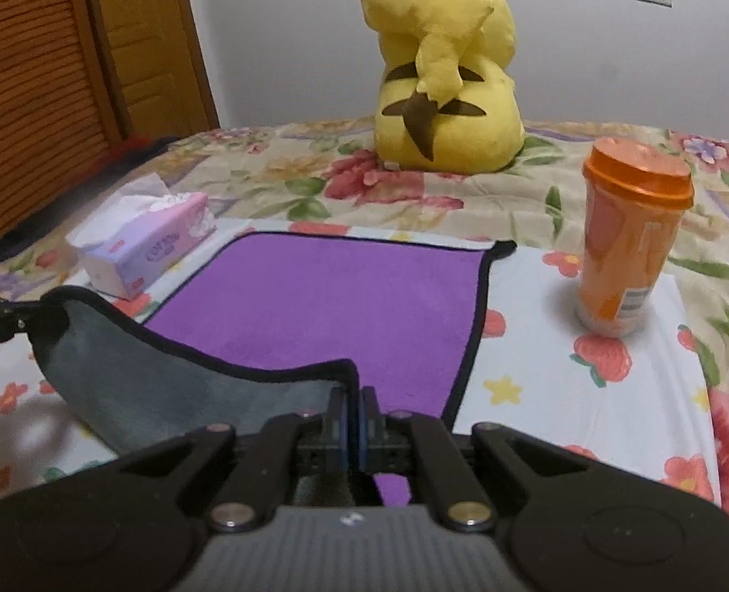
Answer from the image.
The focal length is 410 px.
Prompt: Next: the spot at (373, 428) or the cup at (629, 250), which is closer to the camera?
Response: Should be the spot at (373, 428).

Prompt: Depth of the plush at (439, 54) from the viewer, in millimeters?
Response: 463 mm or so.

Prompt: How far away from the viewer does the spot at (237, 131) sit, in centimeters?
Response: Roughly 95.1 cm from the viewpoint.

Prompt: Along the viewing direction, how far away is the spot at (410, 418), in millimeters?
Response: Approximately 98 mm.

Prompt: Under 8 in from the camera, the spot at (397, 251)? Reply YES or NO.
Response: NO

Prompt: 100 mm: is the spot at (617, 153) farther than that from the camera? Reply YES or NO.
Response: YES

